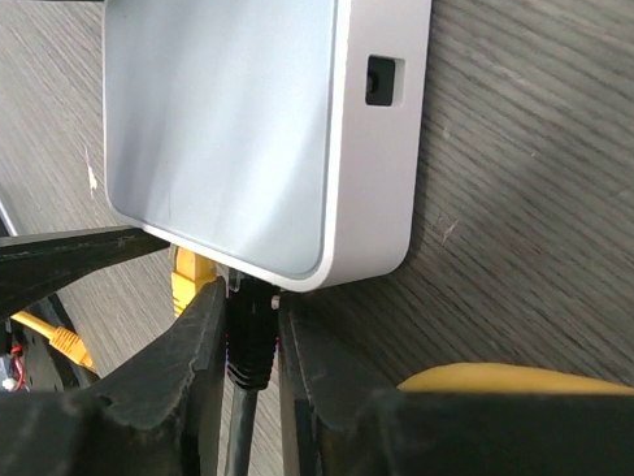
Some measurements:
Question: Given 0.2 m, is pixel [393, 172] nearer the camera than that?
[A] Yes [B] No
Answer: A

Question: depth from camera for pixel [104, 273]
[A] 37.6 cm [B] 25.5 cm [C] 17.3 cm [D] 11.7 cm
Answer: B

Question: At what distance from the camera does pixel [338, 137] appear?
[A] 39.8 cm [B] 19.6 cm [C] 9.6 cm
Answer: C

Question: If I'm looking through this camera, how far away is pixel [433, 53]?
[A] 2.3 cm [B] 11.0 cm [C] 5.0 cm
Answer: B

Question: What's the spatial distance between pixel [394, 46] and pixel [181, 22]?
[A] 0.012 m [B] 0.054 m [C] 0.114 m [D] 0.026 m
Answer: B

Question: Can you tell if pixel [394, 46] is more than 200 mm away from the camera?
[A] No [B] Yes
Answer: A

